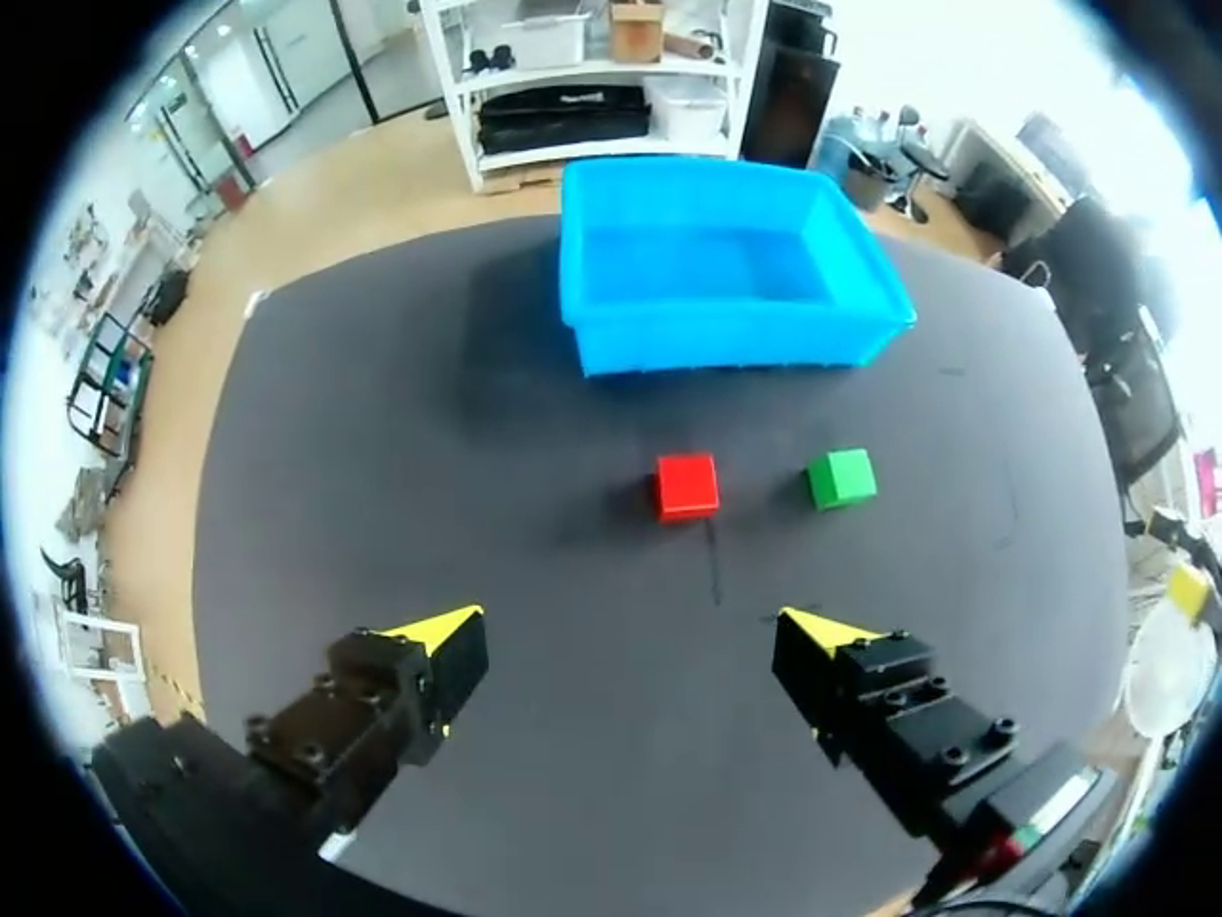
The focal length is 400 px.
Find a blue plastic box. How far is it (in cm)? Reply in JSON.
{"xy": [726, 268], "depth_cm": 29.2}
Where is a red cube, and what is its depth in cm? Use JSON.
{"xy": [686, 488], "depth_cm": 21.4}
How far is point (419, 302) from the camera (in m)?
0.290
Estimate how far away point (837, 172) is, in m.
1.326
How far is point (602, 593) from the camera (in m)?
0.222
